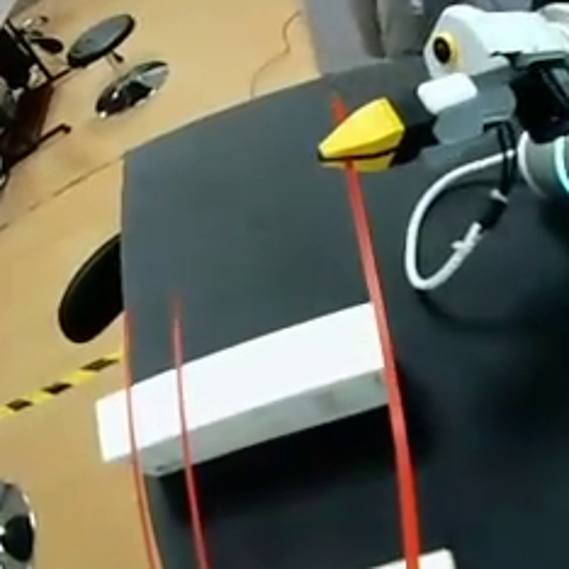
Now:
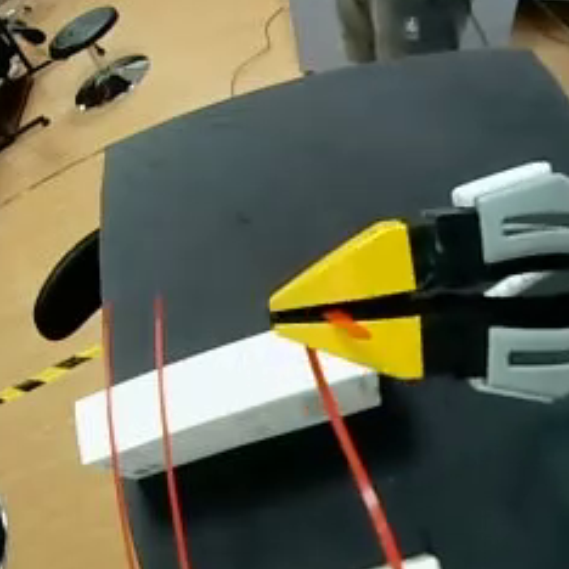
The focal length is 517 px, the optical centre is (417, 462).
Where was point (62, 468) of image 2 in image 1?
[88, 469]
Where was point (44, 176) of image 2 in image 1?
[68, 182]
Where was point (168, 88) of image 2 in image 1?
[188, 93]
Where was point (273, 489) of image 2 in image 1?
[292, 485]
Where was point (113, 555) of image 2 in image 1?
[139, 554]
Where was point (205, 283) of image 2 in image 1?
[224, 284]
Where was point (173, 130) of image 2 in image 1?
[190, 135]
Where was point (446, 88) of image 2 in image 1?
hidden
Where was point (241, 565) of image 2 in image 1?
[261, 559]
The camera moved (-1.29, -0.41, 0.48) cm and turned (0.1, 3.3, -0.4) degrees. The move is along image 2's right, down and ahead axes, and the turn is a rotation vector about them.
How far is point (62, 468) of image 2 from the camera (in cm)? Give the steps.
In image 1: (88, 469)
Lens distortion: too large to triangulate
Depth by eye ≈ 126.2 cm
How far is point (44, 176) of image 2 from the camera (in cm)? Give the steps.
In image 1: (68, 182)
Lens distortion: too large to triangulate
Depth by eye ≈ 142.6 cm
